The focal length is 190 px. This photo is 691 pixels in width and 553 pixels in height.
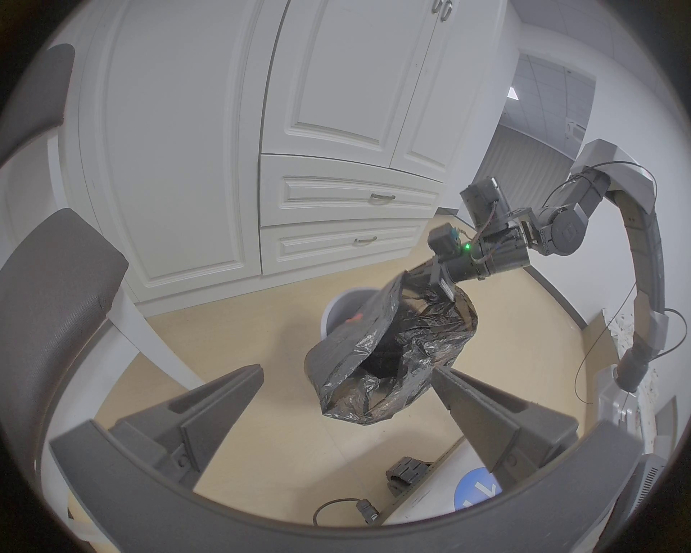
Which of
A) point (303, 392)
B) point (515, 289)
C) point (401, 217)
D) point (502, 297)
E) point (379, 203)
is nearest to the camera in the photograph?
point (303, 392)

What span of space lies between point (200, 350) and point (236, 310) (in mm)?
170

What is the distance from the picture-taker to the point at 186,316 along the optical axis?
0.476 metres

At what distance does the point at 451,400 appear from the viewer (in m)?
0.070

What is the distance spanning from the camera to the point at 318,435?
13.86 inches

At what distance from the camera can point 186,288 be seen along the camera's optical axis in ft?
1.457

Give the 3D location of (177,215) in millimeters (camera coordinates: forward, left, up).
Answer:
(319, 376, 137)

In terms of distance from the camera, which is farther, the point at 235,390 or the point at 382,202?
the point at 382,202

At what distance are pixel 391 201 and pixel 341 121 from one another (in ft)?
1.102

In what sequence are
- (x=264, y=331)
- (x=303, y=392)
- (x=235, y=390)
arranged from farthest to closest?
(x=264, y=331) > (x=303, y=392) > (x=235, y=390)

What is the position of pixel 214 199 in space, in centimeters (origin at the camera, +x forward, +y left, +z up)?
(34.9, 29.4, 17.5)

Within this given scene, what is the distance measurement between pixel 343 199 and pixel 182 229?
44.0 centimetres

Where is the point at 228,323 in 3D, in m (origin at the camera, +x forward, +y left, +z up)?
(0.508, 0.359, -0.144)

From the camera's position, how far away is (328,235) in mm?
615

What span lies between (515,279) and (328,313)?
1786mm

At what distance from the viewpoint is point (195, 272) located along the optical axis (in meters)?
0.436

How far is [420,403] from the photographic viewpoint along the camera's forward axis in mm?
454

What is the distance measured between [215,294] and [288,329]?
26.9 cm

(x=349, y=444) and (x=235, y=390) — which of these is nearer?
(x=235, y=390)

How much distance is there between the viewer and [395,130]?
45.5 cm

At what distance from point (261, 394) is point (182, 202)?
1.600 ft

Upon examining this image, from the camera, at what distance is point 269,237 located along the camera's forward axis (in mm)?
499

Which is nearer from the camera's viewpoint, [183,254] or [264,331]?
[183,254]
